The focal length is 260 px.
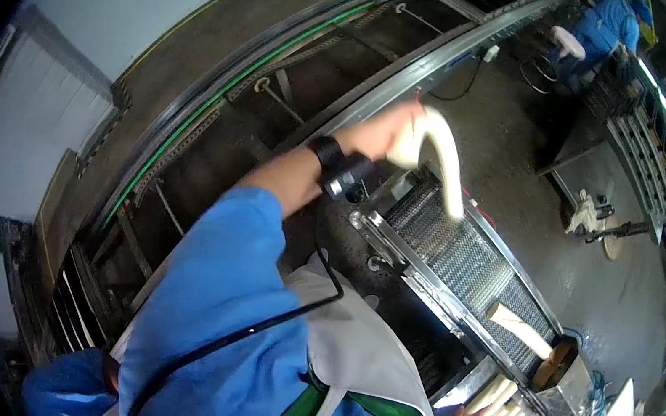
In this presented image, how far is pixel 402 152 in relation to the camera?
0.388m

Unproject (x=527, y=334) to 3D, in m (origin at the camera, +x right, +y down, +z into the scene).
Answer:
(0.548, 0.359, 0.514)

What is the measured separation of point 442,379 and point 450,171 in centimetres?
73.1

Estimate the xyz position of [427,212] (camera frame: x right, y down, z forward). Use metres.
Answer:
(0.235, 0.011, 0.617)

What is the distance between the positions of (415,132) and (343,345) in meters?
0.323

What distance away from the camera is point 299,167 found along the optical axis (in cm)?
33.1

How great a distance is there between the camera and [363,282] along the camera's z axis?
54.92 inches

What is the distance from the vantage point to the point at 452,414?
479 millimetres

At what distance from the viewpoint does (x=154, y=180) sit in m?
0.798

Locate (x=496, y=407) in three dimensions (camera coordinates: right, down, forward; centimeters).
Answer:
(45.7, 57.3, 45.9)

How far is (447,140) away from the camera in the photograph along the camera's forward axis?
46.1 cm

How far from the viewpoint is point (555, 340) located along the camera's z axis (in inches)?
19.68

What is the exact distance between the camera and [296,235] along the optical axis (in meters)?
1.355

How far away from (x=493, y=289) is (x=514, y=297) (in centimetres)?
8.4

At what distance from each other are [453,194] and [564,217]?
1.623 meters

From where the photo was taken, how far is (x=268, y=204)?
0.976ft

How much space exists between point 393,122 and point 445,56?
1.770ft

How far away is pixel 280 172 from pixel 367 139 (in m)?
0.137
